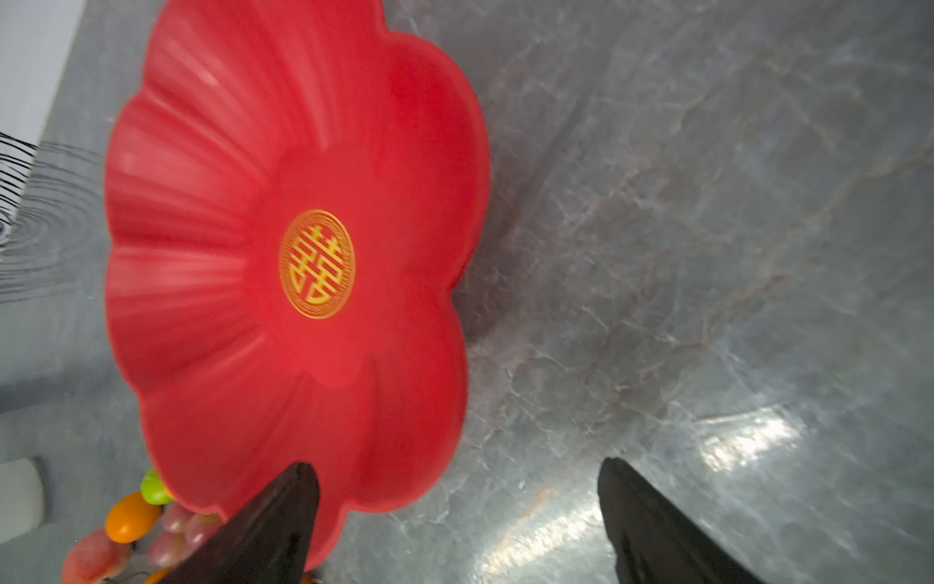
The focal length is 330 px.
Prompt: Can you tell me which way the gripper should slide sideways to avoid the gold emblem @ x=316, y=256?
Response: Right.

Prompt: Considering only down and up in the image, which one backs the gripper off from the red bowl @ x=299, y=155?
Response: Down.

Prompt: In the photo, does the red bowl @ x=299, y=155 sit to the right or to the left of the fingertips?
Response: Left.

Prompt: Going by the picture alone, is the gold emblem @ x=316, y=256 up or down from the red bowl @ x=299, y=155? One word.
Response: Down.

